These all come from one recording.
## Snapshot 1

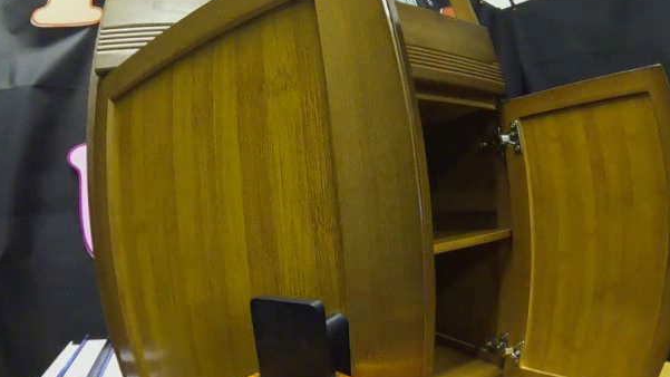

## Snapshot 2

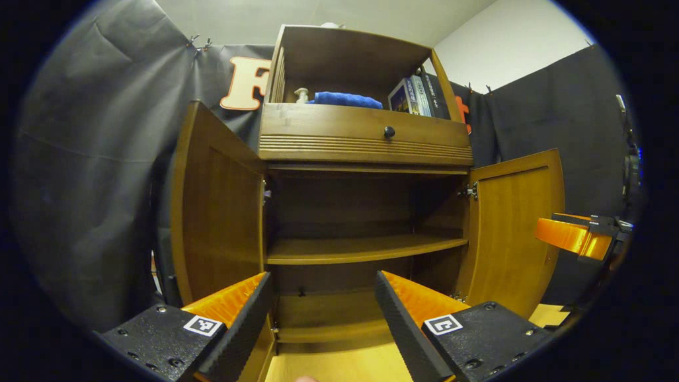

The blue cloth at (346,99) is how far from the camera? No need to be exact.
About 47 cm.
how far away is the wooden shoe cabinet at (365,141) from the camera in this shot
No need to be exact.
Around 44 cm.
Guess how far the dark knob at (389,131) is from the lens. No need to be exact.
About 43 cm.
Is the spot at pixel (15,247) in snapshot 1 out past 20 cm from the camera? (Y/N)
Y.
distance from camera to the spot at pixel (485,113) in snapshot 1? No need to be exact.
The spot at pixel (485,113) in snapshot 1 sits about 53 cm away.
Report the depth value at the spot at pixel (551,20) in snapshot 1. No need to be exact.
Roughly 93 cm.
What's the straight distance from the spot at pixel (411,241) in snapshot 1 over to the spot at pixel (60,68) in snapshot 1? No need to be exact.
Close to 75 cm.
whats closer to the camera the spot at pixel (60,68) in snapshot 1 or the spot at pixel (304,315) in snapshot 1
That would be the spot at pixel (304,315) in snapshot 1.
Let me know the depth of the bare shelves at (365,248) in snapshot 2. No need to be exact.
Around 52 cm.
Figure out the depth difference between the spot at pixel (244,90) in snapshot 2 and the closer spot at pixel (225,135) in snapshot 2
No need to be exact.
That's about 51 cm.
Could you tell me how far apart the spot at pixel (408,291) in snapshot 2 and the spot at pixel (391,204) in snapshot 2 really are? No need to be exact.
About 71 cm.
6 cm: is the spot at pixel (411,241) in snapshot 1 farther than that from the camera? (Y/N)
Y.
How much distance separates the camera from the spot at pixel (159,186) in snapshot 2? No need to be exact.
It's roughly 49 cm from the lens.
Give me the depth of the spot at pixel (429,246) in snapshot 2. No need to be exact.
It's roughly 48 cm from the lens.
